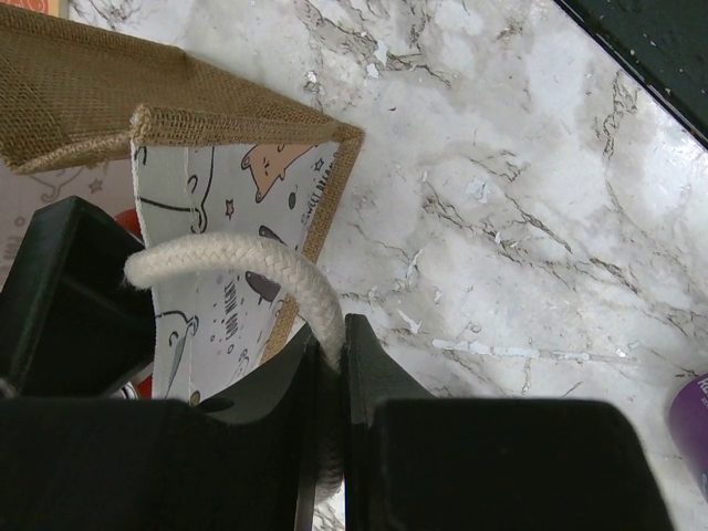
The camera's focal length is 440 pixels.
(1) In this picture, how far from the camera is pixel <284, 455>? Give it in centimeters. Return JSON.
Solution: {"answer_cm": 6.4}
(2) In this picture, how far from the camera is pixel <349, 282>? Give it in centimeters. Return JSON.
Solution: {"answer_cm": 28.8}
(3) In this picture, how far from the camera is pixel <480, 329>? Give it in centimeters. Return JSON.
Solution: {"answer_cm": 26.6}
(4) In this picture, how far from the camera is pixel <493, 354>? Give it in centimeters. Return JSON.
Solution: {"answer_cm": 26.7}
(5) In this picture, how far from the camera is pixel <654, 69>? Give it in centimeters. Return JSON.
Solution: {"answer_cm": 20.5}
